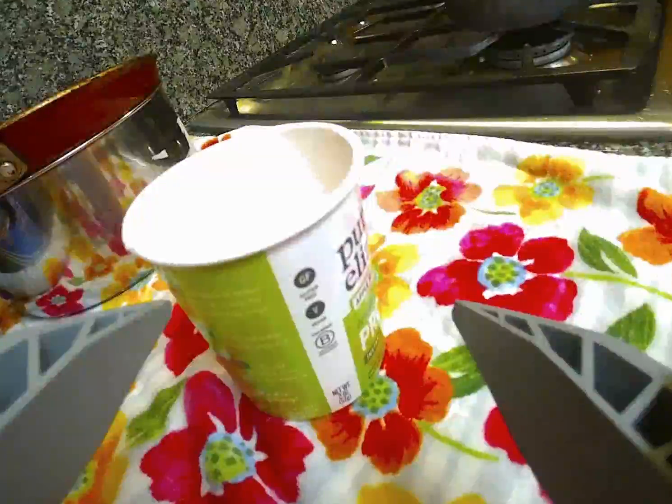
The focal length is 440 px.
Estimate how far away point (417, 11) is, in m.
0.58
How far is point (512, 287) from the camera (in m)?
0.19
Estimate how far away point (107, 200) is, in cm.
27.0
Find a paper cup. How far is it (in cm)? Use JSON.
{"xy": [244, 278], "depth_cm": 12.0}
